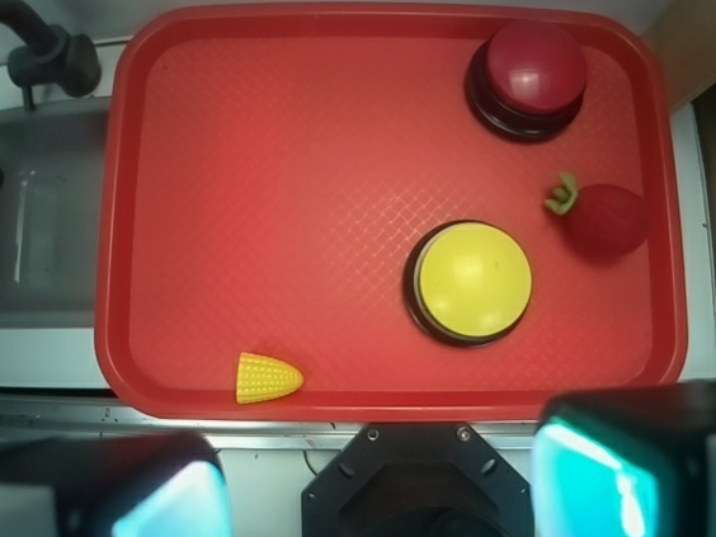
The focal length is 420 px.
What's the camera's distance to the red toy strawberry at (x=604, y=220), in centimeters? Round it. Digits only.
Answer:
26
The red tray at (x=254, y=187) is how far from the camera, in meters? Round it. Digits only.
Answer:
0.29
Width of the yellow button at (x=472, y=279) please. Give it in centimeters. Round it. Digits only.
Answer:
7
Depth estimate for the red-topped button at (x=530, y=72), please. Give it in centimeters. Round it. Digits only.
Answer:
26
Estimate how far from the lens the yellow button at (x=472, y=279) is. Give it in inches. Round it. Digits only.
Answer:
10
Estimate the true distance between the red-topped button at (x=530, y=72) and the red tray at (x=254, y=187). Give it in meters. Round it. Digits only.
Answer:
0.20
